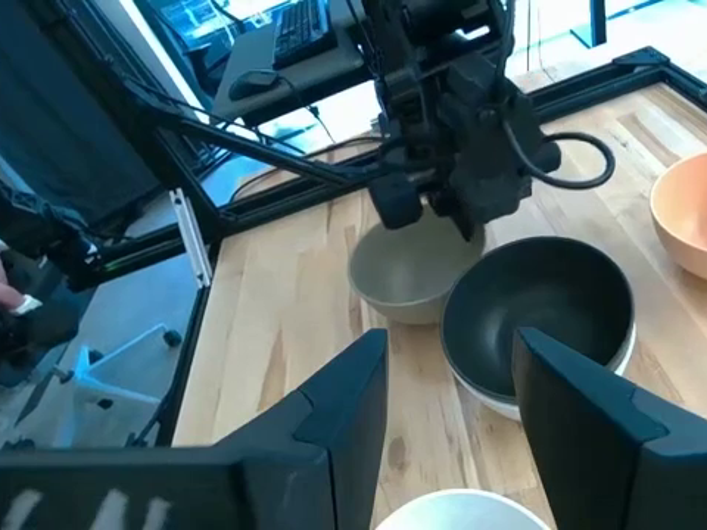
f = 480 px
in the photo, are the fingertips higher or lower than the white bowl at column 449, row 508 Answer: Higher
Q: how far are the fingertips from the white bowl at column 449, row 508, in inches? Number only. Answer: 10.0
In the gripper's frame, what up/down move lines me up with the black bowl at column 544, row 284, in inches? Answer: down by 4.6
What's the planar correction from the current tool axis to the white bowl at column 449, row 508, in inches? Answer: right by 0.6, then down by 8.2
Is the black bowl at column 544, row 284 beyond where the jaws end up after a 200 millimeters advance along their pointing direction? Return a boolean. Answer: True
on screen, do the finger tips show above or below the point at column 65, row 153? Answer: Below
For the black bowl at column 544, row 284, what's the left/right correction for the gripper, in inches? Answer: right by 4.4
